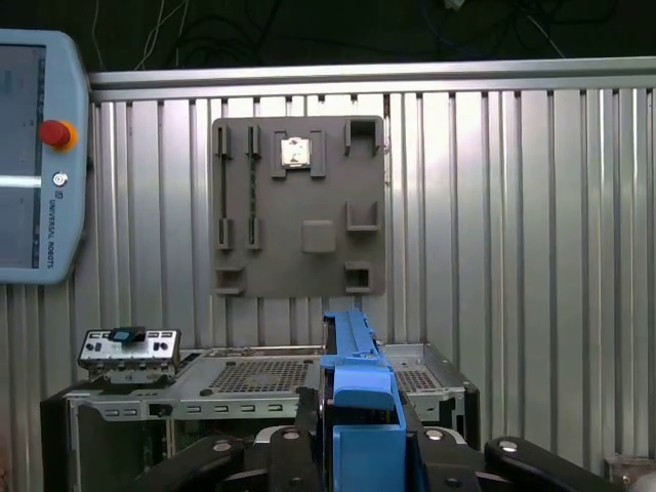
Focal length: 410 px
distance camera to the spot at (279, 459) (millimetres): 95
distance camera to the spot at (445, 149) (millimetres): 495
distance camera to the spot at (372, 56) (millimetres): 1314
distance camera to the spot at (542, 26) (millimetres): 1309
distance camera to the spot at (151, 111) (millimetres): 498
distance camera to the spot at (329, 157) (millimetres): 487
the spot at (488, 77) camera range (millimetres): 492
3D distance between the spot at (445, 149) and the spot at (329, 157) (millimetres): 143
